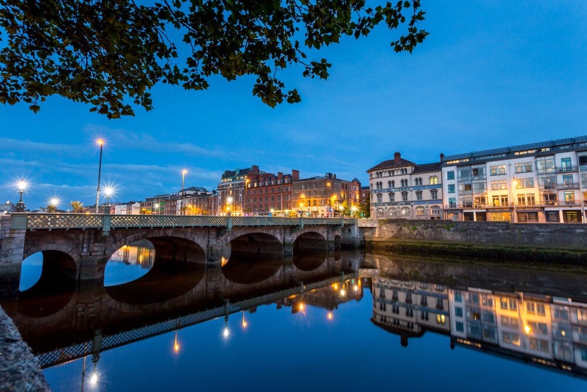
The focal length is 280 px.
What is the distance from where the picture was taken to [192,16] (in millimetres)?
4781

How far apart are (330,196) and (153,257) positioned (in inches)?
1720

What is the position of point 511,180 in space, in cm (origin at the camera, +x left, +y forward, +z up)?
(-3661, 4719, 266)

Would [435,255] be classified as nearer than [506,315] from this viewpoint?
No

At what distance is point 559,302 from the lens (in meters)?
17.7

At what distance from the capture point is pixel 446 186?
5297cm

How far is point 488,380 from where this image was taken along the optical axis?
9.66 meters

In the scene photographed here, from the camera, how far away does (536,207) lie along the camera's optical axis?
44.7 meters

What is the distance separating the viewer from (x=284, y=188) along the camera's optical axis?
76.2m

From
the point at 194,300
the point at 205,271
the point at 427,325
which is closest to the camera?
the point at 427,325

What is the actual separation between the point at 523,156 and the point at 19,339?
60.8m

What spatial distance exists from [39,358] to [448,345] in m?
16.2

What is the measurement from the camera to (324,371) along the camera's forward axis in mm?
10164

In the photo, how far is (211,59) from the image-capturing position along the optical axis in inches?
213

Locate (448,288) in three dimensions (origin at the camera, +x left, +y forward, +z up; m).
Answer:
(-12.20, 22.17, -7.27)

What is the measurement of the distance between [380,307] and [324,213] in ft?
167

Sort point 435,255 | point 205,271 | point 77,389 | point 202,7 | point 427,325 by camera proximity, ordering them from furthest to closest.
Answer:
point 435,255, point 205,271, point 427,325, point 77,389, point 202,7

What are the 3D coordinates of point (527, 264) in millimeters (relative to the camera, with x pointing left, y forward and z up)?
(-25607, 30766, -7518)

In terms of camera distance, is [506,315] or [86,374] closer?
[86,374]

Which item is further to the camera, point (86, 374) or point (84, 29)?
point (86, 374)

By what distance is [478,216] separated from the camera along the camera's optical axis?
49781mm

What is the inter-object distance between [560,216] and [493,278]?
1174 inches

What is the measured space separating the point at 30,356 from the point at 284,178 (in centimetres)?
7333
